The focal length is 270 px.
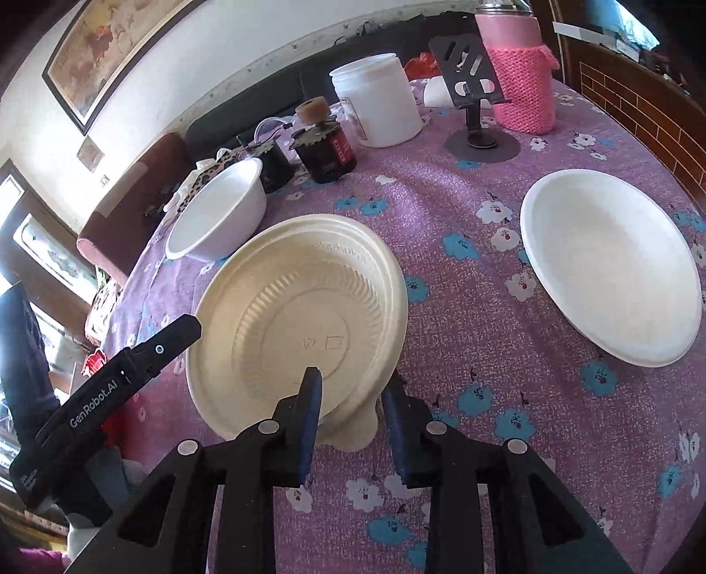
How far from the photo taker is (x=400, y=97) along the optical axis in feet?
0.759

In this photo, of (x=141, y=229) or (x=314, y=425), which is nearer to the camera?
(x=314, y=425)

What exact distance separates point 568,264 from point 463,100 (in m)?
0.178

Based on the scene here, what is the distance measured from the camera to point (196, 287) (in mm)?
281

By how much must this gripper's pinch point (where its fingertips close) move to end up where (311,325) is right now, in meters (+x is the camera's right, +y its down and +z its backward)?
(-0.024, -0.024, -0.032)

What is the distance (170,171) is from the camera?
126.5 centimetres

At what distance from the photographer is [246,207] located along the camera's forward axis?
0.243 meters

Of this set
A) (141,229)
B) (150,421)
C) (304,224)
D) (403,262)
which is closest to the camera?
(304,224)

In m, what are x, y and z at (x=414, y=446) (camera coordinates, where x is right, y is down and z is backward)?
(0.020, 0.043, -0.072)

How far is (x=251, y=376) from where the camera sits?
155 millimetres

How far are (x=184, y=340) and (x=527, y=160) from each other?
322mm

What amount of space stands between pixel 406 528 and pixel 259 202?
1.000 feet

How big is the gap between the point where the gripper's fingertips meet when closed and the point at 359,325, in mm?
30

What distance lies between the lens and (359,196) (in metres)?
0.244

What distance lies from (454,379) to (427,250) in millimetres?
91

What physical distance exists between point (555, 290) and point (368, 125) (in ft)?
0.880

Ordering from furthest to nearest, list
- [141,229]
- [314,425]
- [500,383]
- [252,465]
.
1. [141,229]
2. [500,383]
3. [314,425]
4. [252,465]

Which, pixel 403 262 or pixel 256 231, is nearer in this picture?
pixel 403 262

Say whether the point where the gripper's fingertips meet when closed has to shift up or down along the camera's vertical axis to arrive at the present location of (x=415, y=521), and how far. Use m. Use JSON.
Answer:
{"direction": "down", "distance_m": 0.075}

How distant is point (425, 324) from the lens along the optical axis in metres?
0.159

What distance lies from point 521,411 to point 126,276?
1574 mm

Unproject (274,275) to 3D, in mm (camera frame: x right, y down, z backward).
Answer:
(-49, -19, -173)

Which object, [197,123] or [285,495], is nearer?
[285,495]

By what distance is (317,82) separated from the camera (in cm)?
96.9

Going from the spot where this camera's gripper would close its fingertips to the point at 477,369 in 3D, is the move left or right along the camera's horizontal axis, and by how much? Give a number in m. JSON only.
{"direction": "right", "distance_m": 0.069}

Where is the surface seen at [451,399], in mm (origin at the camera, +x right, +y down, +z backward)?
(55, 51, -132)

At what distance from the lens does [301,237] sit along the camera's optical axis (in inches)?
6.30
